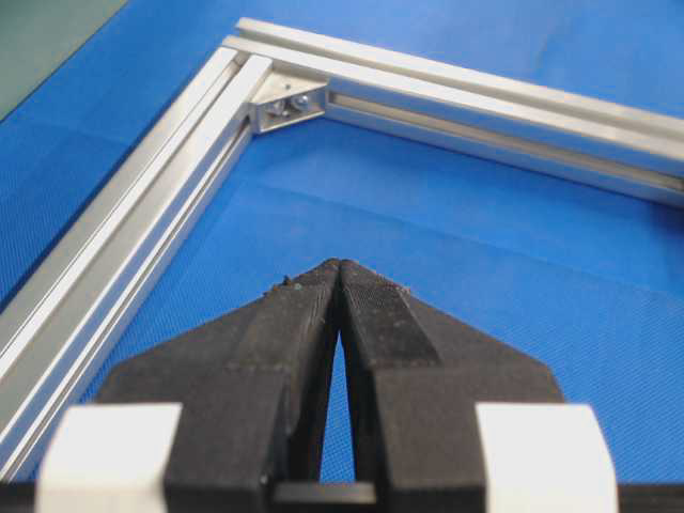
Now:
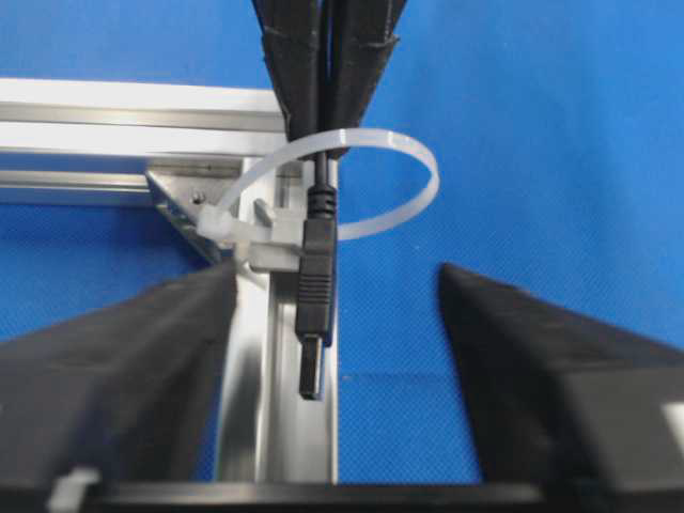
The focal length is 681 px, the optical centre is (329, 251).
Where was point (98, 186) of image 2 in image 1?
[650, 181]
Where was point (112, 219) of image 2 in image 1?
[647, 207]
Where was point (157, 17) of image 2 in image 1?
[660, 88]
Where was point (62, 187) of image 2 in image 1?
[624, 177]
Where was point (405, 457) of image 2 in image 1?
out of view
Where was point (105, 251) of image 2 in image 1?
[645, 225]
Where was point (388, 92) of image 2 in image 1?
out of view
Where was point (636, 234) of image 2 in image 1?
out of view
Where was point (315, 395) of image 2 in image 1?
out of view
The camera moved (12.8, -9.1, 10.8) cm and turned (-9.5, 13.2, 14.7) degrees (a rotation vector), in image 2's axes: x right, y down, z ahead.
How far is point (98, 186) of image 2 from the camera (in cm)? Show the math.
In image 1: (650, 181)
Lens distortion: small
With the camera's turn undone = (650, 181) rotated by (9.5, -13.2, -14.7) degrees = (443, 16)
Parallax in x = 443 − 98 = 345 px
Pixels from centre = 443 − 329 = 114 px
Depth = (focal length × move right − pixels from centre × move ahead) / parallax = (681 × 12.8 − 114 × 10.8) / 345 = (8716.8 − 1231.2) / 345 = 7485.6 / 345 = 21.7 cm
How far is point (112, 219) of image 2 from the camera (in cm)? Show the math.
In image 1: (647, 207)
Lens distortion: small
With the camera's turn undone = (647, 207) rotated by (9.5, -13.2, -14.7) degrees = (446, 42)
Parallax in x = 446 − 112 = 334 px
Pixels from centre = 446 − 329 = 117 px
Depth = (focal length × move right − pixels from centre × move ahead) / parallax = (681 × 12.8 − 117 × 10.8) / 334 = (8716.8 − 1263.6) / 334 = 7453.2 / 334 = 22.3 cm
